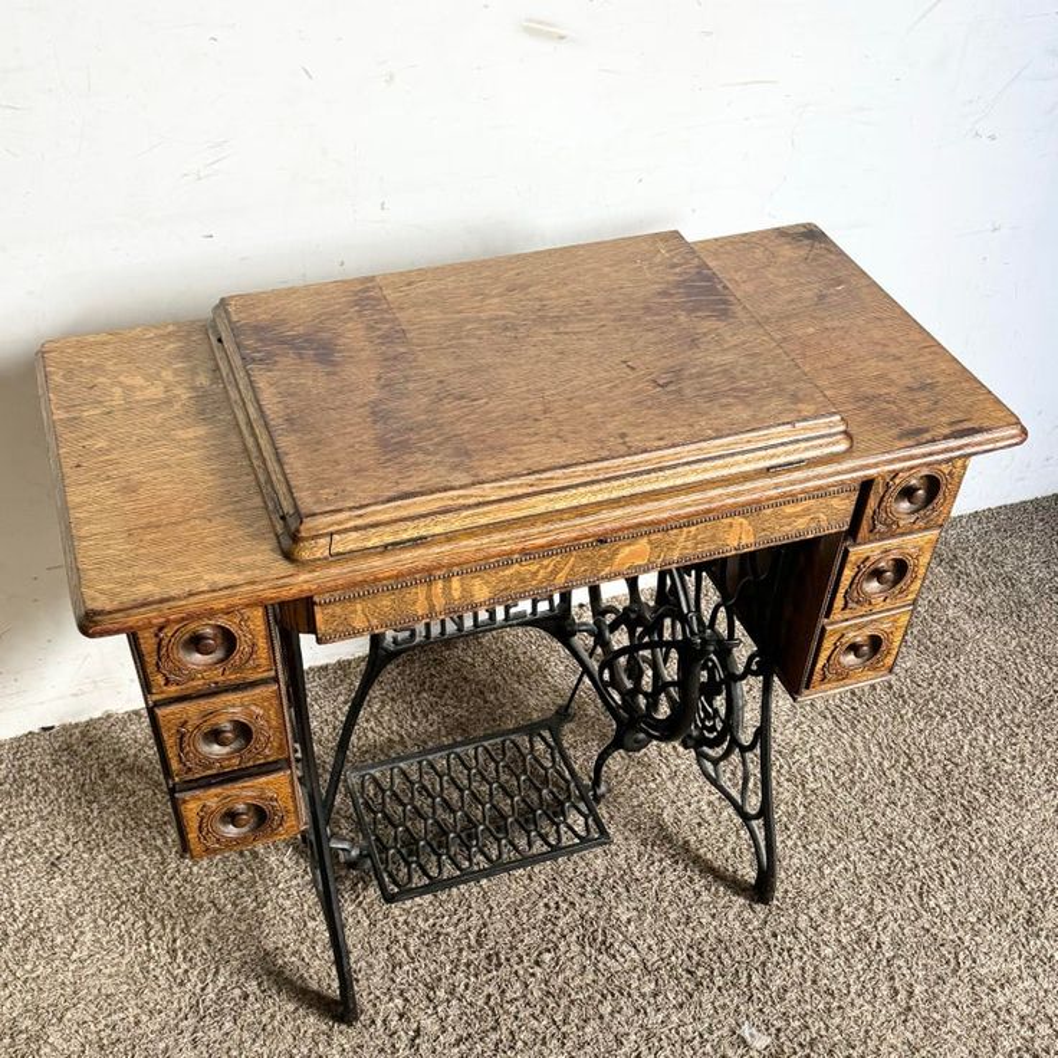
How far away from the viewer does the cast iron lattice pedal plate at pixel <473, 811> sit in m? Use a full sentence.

The estimated depth of the cast iron lattice pedal plate at pixel <473, 811> from the camera is 2.51m.

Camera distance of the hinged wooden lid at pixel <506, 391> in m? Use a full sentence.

Looking through the camera, the hinged wooden lid at pixel <506, 391> is about 1.96m away.

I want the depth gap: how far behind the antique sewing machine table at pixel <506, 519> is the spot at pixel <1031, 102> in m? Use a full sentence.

The spot at pixel <1031, 102> sits deeper in the scene than the antique sewing machine table at pixel <506, 519>, by 0.60m.

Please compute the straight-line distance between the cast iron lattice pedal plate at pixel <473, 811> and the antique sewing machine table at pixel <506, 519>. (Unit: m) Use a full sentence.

The segment joining the cast iron lattice pedal plate at pixel <473, 811> and the antique sewing machine table at pixel <506, 519> has a length of 0.73m.

